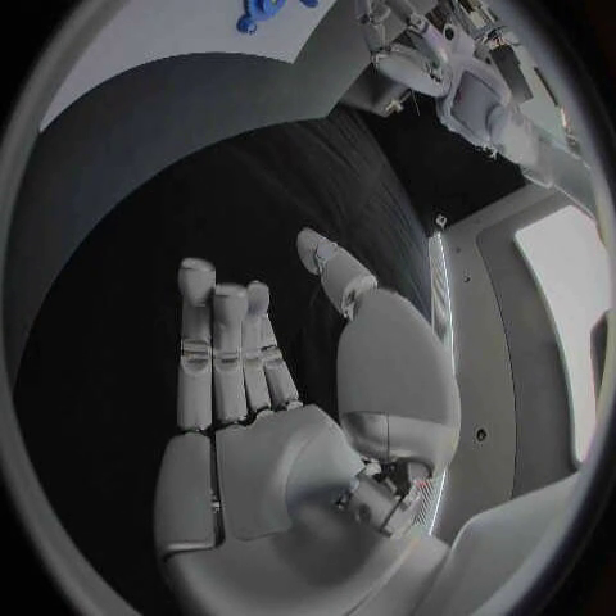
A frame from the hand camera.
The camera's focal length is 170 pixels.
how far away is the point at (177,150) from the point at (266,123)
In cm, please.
around 25.7 centimeters
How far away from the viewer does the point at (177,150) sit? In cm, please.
around 19.5 centimeters
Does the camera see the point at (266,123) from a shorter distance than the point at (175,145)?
no
